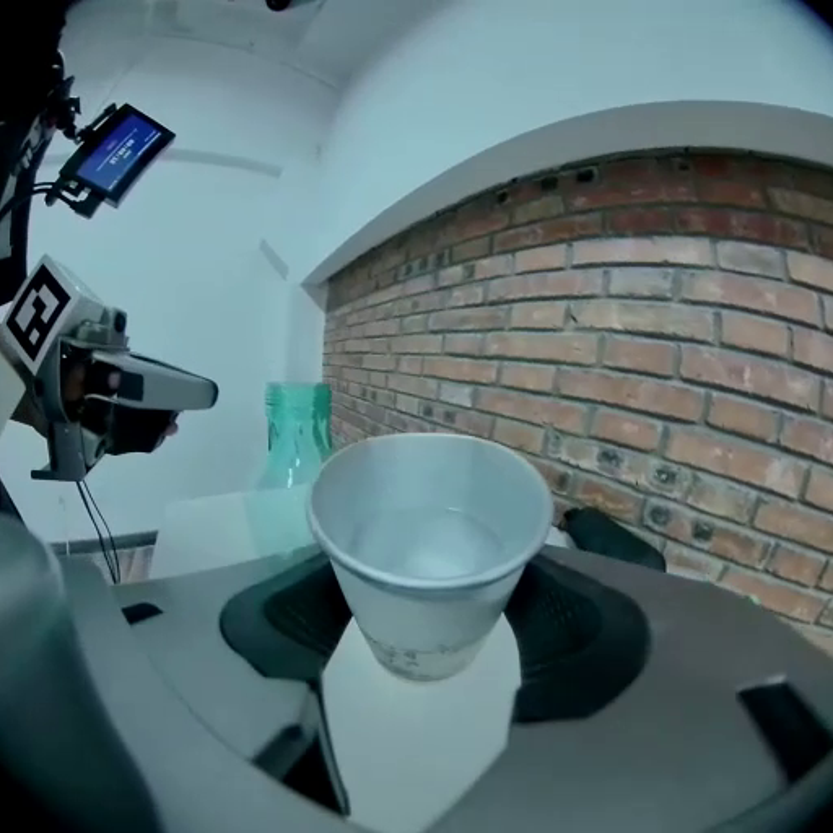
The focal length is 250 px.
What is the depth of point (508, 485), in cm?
9.1
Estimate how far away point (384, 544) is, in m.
0.101
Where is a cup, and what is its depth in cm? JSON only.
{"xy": [428, 547], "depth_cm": 10.2}
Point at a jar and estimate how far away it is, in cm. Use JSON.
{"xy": [293, 431], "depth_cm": 20.4}
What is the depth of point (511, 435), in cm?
48.4
